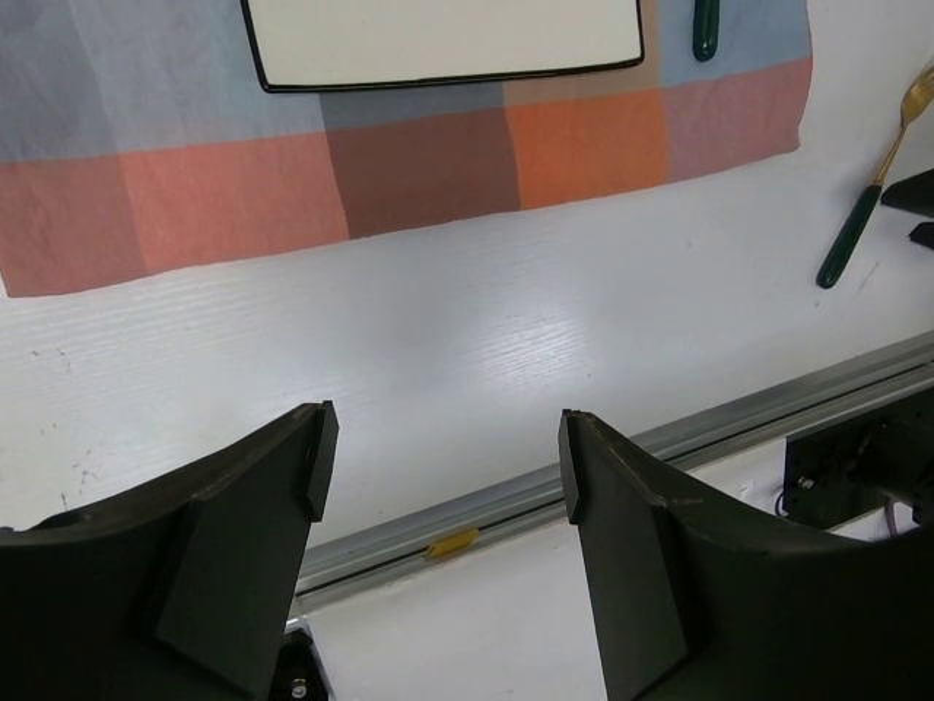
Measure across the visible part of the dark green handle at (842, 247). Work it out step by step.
Real span: about 8.4 cm
Opposite edges: (823, 286), (874, 184)
Apparent span = sqrt((874 - 823)^2 + (286 - 184)^2) = 114 px
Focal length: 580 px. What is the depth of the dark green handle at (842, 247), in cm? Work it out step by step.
Depth = focal length * real span / apparent span = 580 * 8.4 / 114 = 42.7 cm
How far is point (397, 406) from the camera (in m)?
0.373
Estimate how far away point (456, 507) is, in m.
0.412
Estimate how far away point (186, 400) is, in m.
0.330
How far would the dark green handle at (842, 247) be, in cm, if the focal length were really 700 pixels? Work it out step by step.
Depth = focal length * real span / apparent span = 700 * 8.4 / 114 = 51.6 cm
